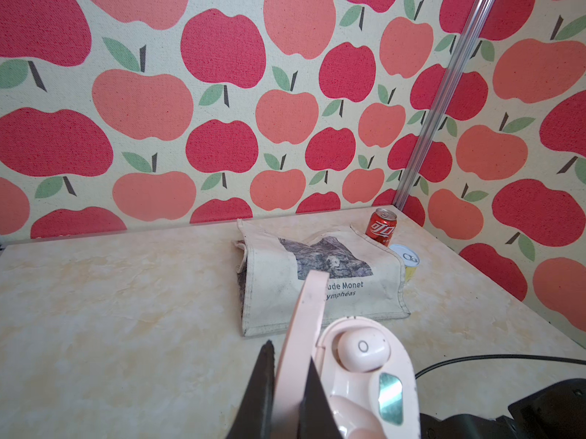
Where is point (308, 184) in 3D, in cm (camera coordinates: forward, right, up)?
(81.1, 5.0, 10.9)

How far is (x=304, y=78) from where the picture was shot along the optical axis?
2.103 ft

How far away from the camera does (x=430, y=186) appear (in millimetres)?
918

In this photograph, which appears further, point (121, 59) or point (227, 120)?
point (227, 120)

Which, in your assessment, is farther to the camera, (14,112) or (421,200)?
(421,200)

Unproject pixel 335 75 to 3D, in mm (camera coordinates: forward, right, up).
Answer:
(675, 116, 372)

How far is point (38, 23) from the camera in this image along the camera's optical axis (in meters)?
0.392

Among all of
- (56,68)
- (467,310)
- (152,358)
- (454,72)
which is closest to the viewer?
(152,358)

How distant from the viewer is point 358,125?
784 millimetres

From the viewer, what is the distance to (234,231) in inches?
26.18

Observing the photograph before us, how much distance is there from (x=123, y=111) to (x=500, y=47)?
0.990 m

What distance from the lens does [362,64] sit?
0.692 metres

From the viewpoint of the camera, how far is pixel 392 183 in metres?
0.984

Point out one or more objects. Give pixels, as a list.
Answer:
- pink case (360, 383)

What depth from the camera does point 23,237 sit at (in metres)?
0.528

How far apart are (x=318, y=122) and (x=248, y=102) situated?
21.9 cm

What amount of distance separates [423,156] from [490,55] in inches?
12.49

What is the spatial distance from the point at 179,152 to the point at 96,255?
0.278 m
